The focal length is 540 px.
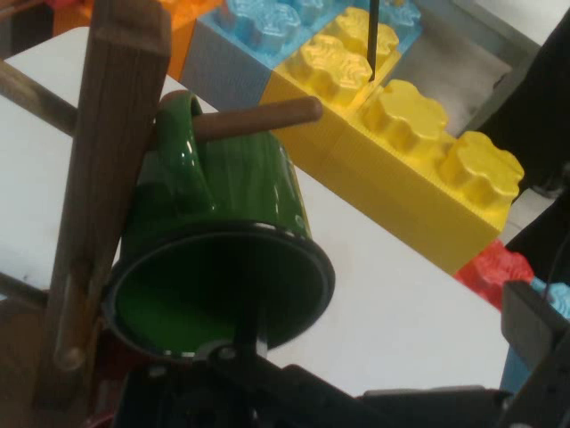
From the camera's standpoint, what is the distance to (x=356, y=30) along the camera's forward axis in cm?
95.4

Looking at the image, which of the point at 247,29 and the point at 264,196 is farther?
the point at 247,29

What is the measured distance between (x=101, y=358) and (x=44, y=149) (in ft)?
0.874

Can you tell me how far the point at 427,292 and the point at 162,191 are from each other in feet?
1.399

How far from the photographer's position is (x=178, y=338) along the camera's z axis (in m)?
0.232

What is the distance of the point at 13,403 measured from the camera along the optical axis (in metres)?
0.345

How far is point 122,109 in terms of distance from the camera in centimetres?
16.5

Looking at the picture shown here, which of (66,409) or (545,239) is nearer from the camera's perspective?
(66,409)

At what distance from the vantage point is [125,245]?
0.644 ft

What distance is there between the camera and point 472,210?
32.21 inches

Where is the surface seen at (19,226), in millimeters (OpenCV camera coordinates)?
(-215, 11, 439)

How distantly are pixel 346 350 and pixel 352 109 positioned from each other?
477 millimetres

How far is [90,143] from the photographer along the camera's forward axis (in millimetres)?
174

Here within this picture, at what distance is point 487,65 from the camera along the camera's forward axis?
2.100 meters

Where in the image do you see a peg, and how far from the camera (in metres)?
(258, 118), 0.186 metres

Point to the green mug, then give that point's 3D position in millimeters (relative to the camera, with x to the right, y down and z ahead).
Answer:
[222,258], at (-30, 21, 253)

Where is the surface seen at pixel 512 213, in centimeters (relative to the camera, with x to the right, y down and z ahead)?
(66.4, 0.0, 159.2)

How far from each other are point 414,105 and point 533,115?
207mm
